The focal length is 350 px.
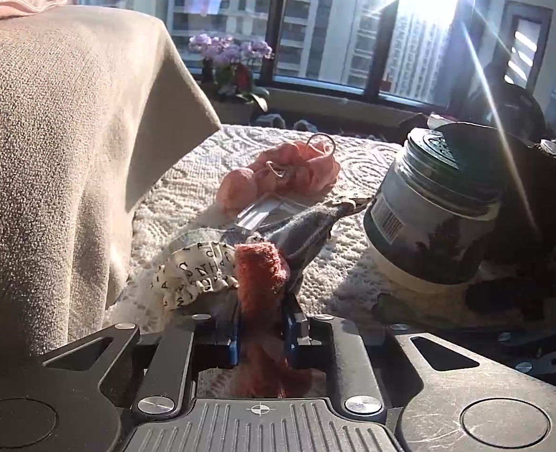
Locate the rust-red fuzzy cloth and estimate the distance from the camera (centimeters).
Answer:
[260,279], 11.4 centimeters

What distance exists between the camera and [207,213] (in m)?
0.22

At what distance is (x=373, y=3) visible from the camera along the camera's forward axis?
1.73 meters

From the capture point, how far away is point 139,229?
19.5 centimetres

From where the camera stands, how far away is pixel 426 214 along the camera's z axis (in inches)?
6.59

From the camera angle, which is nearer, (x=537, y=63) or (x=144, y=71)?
(x=144, y=71)

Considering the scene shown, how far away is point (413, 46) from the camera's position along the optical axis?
75.64 inches

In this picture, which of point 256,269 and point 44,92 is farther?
point 256,269

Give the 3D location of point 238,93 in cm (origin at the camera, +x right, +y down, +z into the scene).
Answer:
(-18.8, -63.9, 161.3)

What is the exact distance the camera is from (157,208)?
214 mm

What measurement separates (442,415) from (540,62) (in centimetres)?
210.9

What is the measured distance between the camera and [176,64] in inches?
9.09

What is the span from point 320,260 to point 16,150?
17.1 cm

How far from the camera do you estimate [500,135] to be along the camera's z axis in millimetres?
163

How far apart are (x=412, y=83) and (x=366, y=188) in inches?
85.29

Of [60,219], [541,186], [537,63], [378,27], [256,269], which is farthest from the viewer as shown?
[378,27]

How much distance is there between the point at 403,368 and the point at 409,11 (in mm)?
2311

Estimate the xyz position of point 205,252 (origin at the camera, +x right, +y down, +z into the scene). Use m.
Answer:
(-0.030, 0.011, 0.145)
